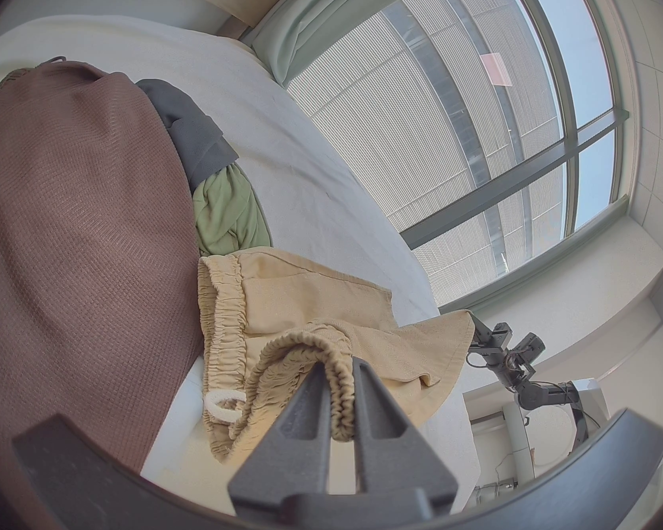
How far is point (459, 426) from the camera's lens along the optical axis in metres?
0.60

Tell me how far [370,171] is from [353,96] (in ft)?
1.51

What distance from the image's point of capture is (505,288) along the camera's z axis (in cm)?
158.7

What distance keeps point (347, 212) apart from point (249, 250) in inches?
17.73

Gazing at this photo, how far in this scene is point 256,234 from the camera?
212 millimetres

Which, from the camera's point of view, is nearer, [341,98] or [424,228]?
[341,98]

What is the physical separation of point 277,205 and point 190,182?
0.539 feet

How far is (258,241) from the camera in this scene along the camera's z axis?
21.5cm

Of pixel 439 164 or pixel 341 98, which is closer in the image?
pixel 341 98

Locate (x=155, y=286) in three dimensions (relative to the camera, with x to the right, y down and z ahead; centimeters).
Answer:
(-12.1, 1.6, 11.5)

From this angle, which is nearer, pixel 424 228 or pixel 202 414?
pixel 202 414

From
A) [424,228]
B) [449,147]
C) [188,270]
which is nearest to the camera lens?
[188,270]

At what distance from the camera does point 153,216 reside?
0.12 meters

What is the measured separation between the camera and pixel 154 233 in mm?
121

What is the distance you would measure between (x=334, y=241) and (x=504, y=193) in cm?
139.2

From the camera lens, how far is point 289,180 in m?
0.38

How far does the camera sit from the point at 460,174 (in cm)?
114.4

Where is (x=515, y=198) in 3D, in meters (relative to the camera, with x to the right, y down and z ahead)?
(1.382, -0.488, 1.153)

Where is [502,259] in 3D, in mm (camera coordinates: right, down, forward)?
(1565, -30, 1534)

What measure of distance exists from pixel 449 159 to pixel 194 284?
1433mm

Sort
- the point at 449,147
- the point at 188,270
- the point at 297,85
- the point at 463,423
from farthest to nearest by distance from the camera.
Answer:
the point at 449,147
the point at 297,85
the point at 463,423
the point at 188,270

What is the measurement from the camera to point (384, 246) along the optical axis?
2.585 feet

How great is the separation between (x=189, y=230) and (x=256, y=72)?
29.82 inches
